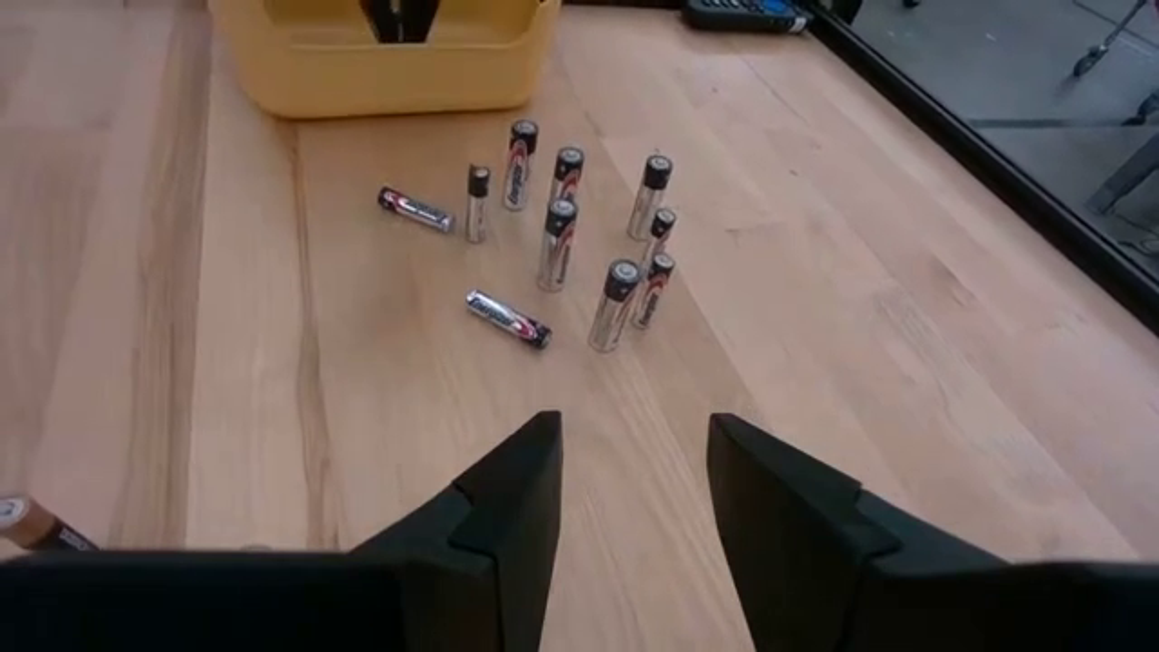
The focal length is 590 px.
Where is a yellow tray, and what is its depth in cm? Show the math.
Pixel: (319, 71)
Edge pixels: (236, 58), (542, 58)
Size in pixels = 542 - 236 = 306 px
True size ≈ 17.4 cm
Distance from the camera = focal length · true size / size in pixels = 590 · 17.4 / 306 = 33.5 cm
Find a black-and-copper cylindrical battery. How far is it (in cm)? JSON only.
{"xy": [622, 281], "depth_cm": 24.5}
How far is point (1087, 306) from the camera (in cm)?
37.4
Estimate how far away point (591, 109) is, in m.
0.418
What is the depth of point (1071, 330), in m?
0.356
